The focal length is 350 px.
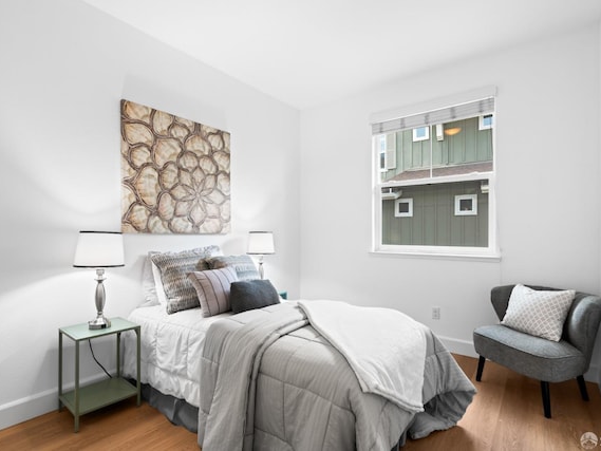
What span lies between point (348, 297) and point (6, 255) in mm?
3034

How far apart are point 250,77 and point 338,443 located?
332 cm

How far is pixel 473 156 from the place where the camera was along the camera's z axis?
10.9 feet

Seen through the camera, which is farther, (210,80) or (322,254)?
(322,254)

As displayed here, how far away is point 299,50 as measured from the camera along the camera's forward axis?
3100 mm

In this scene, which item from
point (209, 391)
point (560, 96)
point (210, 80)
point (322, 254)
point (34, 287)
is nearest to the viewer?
point (209, 391)

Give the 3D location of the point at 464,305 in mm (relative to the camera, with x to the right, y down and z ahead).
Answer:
(1530, 749, 3241)

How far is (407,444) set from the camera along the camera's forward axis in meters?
1.92

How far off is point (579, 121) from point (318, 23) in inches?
85.7

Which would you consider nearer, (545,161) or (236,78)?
(545,161)

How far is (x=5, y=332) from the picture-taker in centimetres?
219

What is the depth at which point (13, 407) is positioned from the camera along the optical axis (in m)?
2.21

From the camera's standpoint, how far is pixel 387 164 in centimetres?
388

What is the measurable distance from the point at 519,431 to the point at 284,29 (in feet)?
10.4

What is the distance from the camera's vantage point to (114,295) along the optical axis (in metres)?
2.67

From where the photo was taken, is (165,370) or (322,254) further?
(322,254)

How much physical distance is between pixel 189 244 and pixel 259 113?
1677 mm

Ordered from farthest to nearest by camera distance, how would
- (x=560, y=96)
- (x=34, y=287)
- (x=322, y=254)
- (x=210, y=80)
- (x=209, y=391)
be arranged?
(x=322, y=254), (x=210, y=80), (x=560, y=96), (x=34, y=287), (x=209, y=391)

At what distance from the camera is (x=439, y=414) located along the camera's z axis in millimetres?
2096

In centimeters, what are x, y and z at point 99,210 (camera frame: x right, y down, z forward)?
(-144, -11, 261)

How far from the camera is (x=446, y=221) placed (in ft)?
11.5

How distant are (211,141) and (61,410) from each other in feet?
7.73

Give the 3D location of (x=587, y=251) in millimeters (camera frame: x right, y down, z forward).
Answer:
(2240, 206, 2670)
